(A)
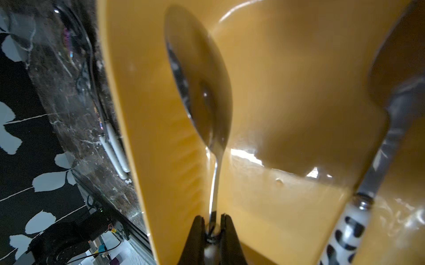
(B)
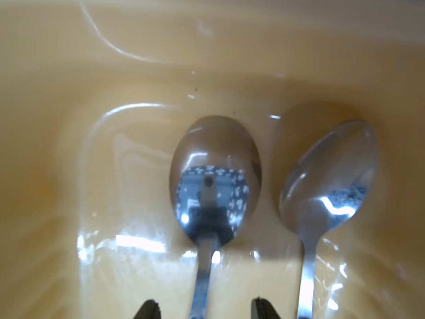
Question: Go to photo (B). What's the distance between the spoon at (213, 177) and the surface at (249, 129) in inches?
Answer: 1.0 inches

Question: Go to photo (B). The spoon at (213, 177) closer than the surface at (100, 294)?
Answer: Yes

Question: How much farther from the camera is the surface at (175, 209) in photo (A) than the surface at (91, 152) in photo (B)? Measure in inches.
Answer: 1.2 inches

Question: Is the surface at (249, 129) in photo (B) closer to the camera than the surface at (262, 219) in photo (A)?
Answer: Yes

